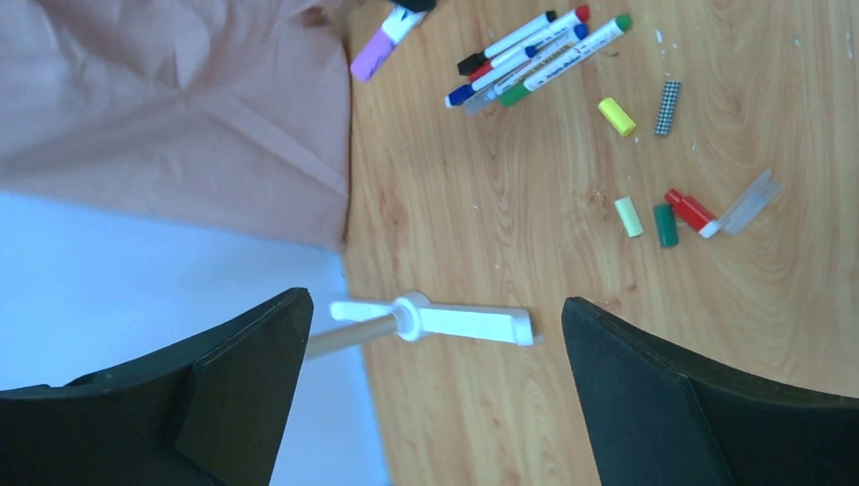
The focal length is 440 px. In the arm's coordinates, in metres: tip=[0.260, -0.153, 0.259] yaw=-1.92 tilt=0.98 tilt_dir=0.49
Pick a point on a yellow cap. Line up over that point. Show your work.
Yellow cap: at (618, 118)
Where the gripper would land: (691, 214)
Error right in the image ≈ -0.059 m
Error up in the image ≈ 0.063 m
Image right, in the arm's axes = (cos(yaw), sin(yaw)) = (cos(-1.92), sin(-1.92)) = (-0.342, -0.940)
Image up, in the arm's axes = (-sin(yaw), cos(yaw)) = (0.940, -0.342)
Move = error right * image right + error up * image up = -0.059 * (-0.342, -0.940) + 0.063 * (0.940, -0.342) = (0.079, 0.034) m
New position = tip + move = (0.260, -0.153) + (0.079, 0.034) = (0.339, -0.119) m
Length of the move = sqrt(0.079^2 + 0.034^2) = 0.086 m
Lined up before the move (within 0.02 m)? 0.086 >= 0.02, so no
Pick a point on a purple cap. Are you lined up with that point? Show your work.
Purple cap: at (380, 46)
Where the gripper would land: (691, 214)
Error right in the image ≈ -0.101 m
Error up in the image ≈ 0.097 m
Image right, in the arm's axes = (cos(yaw), sin(yaw)) = (cos(-1.92), sin(-1.92)) = (-0.342, -0.940)
Image up, in the arm's axes = (-sin(yaw), cos(yaw)) = (0.940, -0.342)
Move = error right * image right + error up * image up = -0.101 * (-0.342, -0.940) + 0.097 * (0.940, -0.342) = (0.126, 0.062) m
New position = tip + move = (0.260, -0.153) + (0.126, 0.062) = (0.386, -0.091) m
Length of the move = sqrt(0.126^2 + 0.062^2) = 0.140 m
Lined up (within 0.02 m)? 0.140 >= 0.02, so no
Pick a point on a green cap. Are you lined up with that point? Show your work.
Green cap: at (517, 91)
Where the gripper would land: (691, 214)
Error right in the image ≈ -0.153 m
Error up in the image ≈ 0.085 m
Image right, in the arm's axes = (cos(yaw), sin(yaw)) = (cos(-1.92), sin(-1.92)) = (-0.342, -0.940)
Image up, in the arm's axes = (-sin(yaw), cos(yaw)) = (0.940, -0.342)
Move = error right * image right + error up * image up = -0.153 * (-0.342, -0.940) + 0.085 * (0.940, -0.342) = (0.132, 0.115) m
New position = tip + move = (0.260, -0.153) + (0.132, 0.115) = (0.392, -0.038) m
Length of the move = sqrt(0.132^2 + 0.115^2) = 0.175 m
Lined up (within 0.02 m)? 0.175 >= 0.02, so no
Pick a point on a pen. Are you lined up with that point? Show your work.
Pen: at (607, 34)
Where the gripper would land: (691, 214)
Error right in the image ≈ -0.074 m
Error up in the image ≈ 0.122 m
Image right, in the arm's axes = (cos(yaw), sin(yaw)) = (cos(-1.92), sin(-1.92)) = (-0.342, -0.940)
Image up, in the arm's axes = (-sin(yaw), cos(yaw)) = (0.940, -0.342)
Move = error right * image right + error up * image up = -0.074 * (-0.342, -0.940) + 0.122 * (0.940, -0.342) = (0.140, 0.028) m
New position = tip + move = (0.260, -0.153) + (0.140, 0.028) = (0.400, -0.125) m
Length of the move = sqrt(0.140^2 + 0.028^2) = 0.143 m
Lined up (within 0.02 m)? 0.143 >= 0.02, so no
